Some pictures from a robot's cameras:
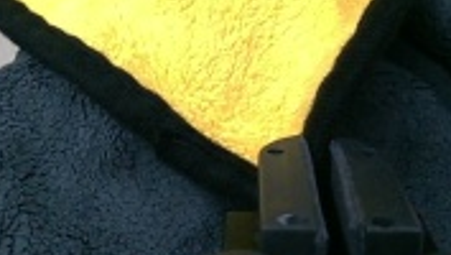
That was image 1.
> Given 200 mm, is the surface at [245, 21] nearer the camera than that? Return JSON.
{"result": true}
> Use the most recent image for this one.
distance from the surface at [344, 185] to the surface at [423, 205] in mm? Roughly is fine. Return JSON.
{"result_mm": 33}
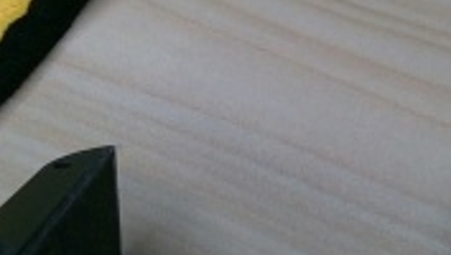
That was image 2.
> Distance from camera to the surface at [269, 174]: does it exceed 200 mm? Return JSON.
{"result": false}
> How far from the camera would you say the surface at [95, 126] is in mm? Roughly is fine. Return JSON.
{"result_mm": 121}
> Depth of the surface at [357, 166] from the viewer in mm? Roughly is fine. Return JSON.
{"result_mm": 112}
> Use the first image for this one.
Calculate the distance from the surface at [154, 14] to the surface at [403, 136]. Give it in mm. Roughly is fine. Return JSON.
{"result_mm": 61}
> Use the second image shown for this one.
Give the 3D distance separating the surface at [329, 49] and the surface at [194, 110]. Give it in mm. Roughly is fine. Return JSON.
{"result_mm": 35}
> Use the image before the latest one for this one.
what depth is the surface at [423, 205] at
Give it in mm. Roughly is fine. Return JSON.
{"result_mm": 107}
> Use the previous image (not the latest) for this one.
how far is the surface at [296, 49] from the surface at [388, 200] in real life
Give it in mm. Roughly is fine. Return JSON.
{"result_mm": 50}
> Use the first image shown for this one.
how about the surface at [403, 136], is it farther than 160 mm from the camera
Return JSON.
{"result": false}
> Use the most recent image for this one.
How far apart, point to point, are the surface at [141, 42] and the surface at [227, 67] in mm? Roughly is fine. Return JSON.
{"result_mm": 22}
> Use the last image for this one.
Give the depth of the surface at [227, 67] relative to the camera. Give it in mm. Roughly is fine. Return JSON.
{"result_mm": 127}
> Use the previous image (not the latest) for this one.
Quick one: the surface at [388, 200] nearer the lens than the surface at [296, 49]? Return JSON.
{"result": true}
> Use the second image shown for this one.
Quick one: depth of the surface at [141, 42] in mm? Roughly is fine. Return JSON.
{"result_mm": 132}
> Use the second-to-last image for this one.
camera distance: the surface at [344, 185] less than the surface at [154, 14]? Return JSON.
{"result": true}
